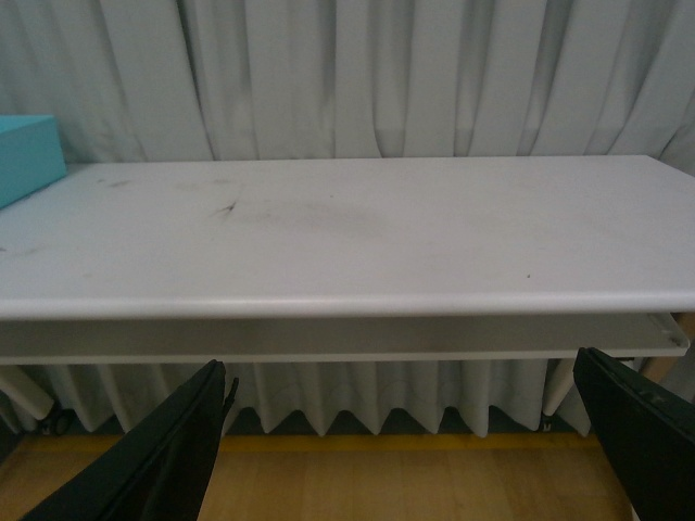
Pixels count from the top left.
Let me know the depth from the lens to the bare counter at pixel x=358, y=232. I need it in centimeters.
53.2 cm
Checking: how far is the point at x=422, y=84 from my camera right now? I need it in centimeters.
67.2 cm
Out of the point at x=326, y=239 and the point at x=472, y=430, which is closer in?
the point at x=326, y=239
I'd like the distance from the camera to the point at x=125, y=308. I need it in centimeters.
43.0 cm
